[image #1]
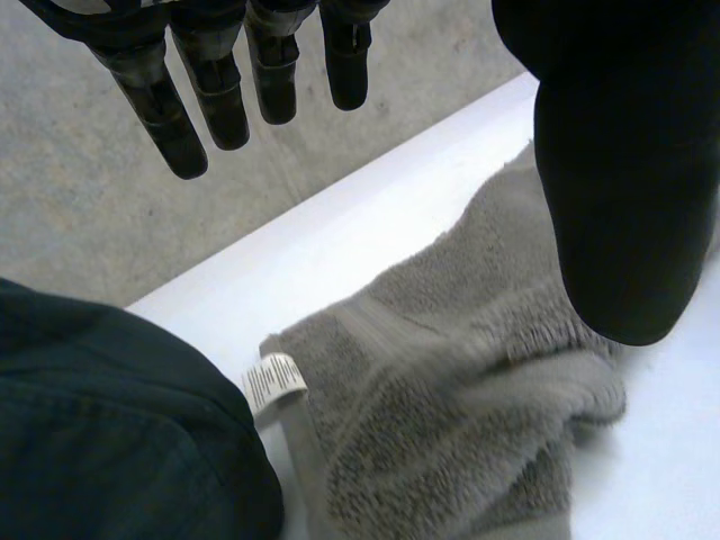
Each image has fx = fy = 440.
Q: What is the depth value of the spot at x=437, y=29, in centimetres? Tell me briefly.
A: I'd say 80 centimeters.
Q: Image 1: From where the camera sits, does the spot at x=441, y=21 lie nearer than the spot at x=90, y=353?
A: nope
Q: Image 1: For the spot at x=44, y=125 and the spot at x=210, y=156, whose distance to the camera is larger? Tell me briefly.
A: The spot at x=210, y=156 sits farther back.
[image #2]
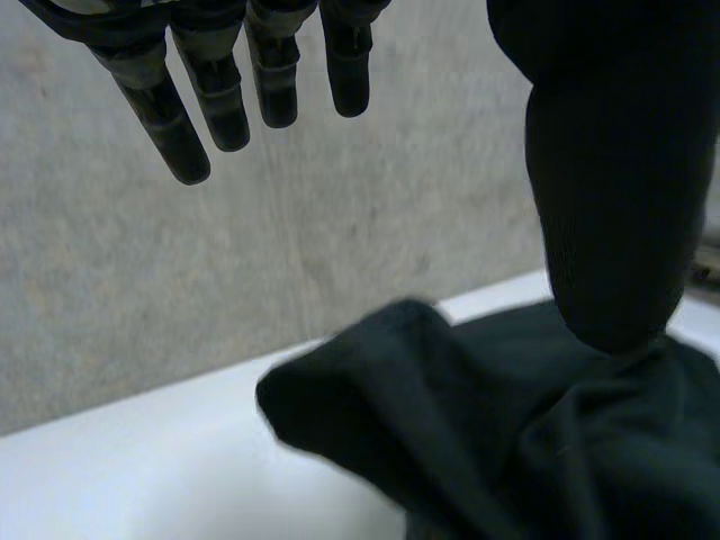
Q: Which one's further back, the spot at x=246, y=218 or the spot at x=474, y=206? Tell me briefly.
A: That would be the spot at x=474, y=206.
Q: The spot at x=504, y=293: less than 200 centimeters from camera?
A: yep
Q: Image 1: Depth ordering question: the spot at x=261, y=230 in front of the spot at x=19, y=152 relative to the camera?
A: nope
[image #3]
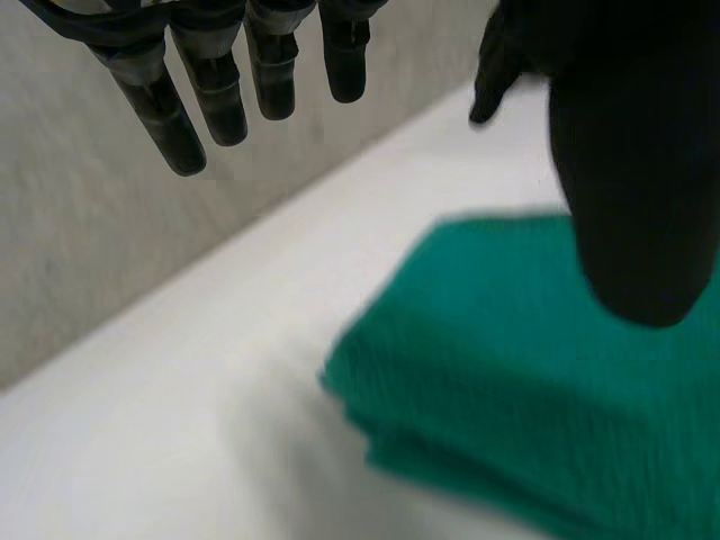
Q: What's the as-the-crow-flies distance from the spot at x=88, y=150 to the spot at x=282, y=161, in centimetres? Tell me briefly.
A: Roughly 26 centimeters.
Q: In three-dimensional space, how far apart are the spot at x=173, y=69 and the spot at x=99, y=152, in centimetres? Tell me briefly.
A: Straight line: 15 centimeters.
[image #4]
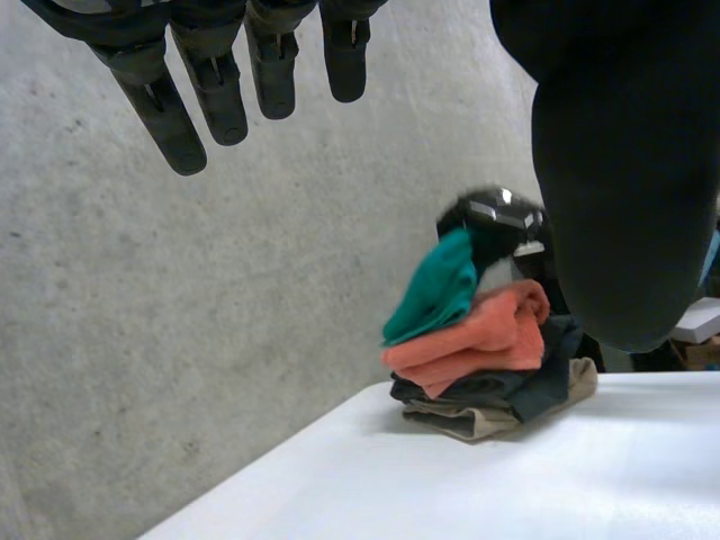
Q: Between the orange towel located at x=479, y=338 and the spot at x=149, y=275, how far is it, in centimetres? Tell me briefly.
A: About 49 centimeters apart.
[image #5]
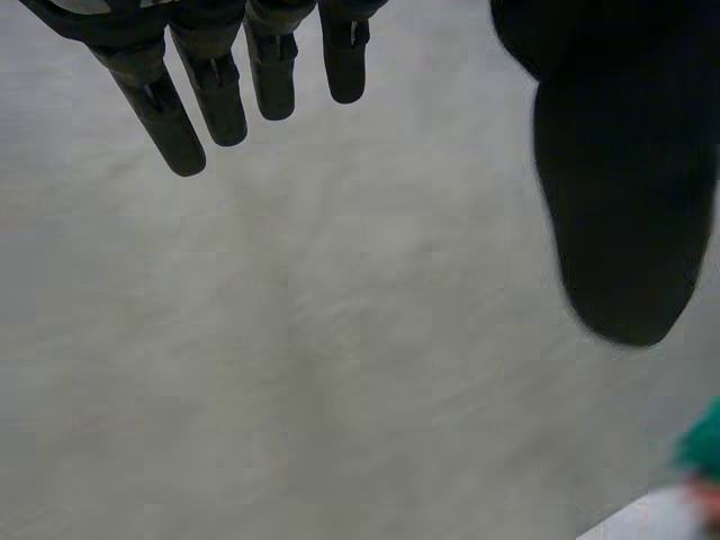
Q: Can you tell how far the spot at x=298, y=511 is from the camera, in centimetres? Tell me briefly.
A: The depth is 62 centimeters.
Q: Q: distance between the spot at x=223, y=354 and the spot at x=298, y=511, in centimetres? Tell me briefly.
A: Just about 25 centimeters.
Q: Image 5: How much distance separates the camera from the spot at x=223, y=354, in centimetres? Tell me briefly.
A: I'd estimate 64 centimeters.
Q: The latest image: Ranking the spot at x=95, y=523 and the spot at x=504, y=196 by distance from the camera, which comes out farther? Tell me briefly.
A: The spot at x=504, y=196 is farther.
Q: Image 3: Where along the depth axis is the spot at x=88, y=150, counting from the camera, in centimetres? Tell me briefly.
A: About 54 centimeters from the camera.
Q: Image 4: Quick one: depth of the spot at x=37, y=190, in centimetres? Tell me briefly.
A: It's roughly 57 centimeters from the lens.
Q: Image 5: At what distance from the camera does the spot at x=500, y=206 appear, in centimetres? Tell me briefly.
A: I'd estimate 94 centimeters.
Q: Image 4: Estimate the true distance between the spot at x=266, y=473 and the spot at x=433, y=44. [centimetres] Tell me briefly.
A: Close to 147 centimeters.
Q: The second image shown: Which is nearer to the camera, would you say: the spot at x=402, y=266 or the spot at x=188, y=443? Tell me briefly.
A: The spot at x=188, y=443 is the nearer one.
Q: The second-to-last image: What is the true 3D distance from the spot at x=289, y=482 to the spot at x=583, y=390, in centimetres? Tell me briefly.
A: 44 centimeters
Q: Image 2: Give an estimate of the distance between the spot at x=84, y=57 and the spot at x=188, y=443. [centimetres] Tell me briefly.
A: 45 centimeters or so.
